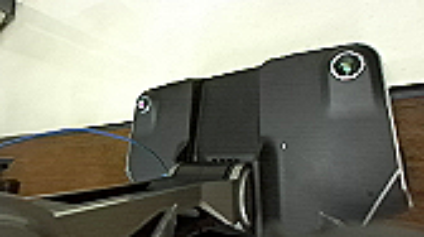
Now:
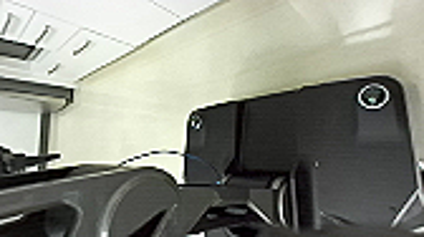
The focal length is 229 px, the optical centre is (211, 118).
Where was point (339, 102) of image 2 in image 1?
[309, 73]
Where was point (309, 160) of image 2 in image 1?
[275, 141]
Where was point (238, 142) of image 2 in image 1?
[193, 126]
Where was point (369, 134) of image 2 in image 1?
[343, 109]
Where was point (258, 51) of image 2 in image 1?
[219, 33]
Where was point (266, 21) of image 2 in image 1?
out of view
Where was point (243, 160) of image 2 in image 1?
[199, 147]
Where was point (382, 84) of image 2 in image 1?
[356, 51]
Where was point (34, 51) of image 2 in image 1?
out of view
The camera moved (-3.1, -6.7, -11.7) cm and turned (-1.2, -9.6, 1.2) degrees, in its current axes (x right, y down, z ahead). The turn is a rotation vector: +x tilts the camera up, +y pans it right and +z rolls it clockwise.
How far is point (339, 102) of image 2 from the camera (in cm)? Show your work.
Same point in image 1: (309, 73)
Lens distortion: small
With the camera's turn undone = (309, 73) rotated by (1.2, 9.6, -1.2) degrees = (358, 61)
Shift in y = 61 - 102 = -41 px
Pixels from centre = 61 - 118 = -57 px
Depth = (focal length · move down - pixels from centre · move ahead) / shift = (229 · (-6.7) - (-57) · (-11.7)) / (-41) = (-1534.3 - 666.9) / (-41) = -2201.2 / (-41) = 53.7 cm
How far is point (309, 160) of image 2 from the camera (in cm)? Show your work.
Same point in image 1: (275, 141)
Lens distortion: small
With the camera's turn undone = (275, 141) rotated by (1.2, 9.6, -1.2) degrees = (319, 136)
Shift in y = 136 - 160 = -24 px
Pixels from centre = 136 - 118 = 18 px
Depth = (focal length · move down - pixels from centre · move ahead) / shift = (229 · (-6.7) - 18 · (-11.7)) / (-24) = (-1534.3 - (-210.6)) / (-24) = -1323.7 / (-24) = 55.2 cm
